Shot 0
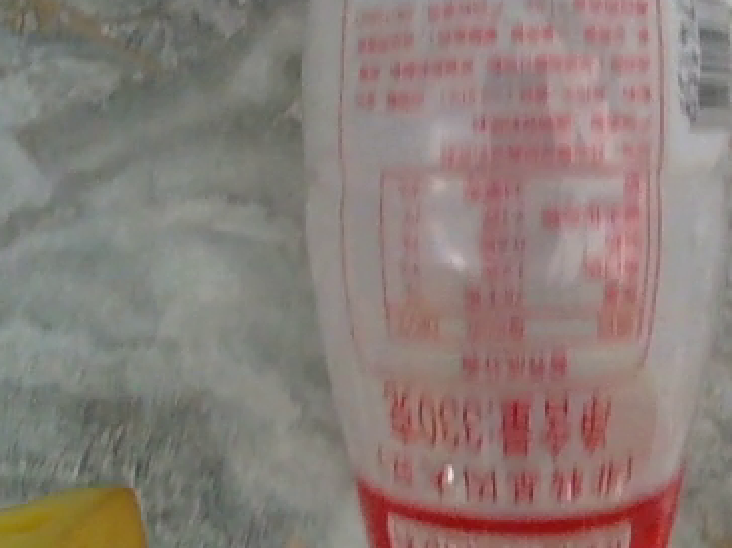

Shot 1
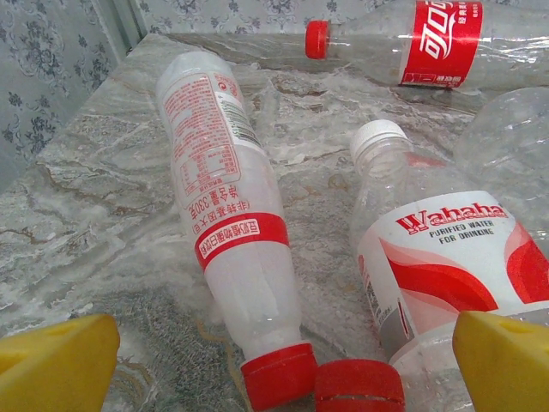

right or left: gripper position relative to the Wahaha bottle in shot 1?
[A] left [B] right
[A]
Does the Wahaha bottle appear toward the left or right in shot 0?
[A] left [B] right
[B]
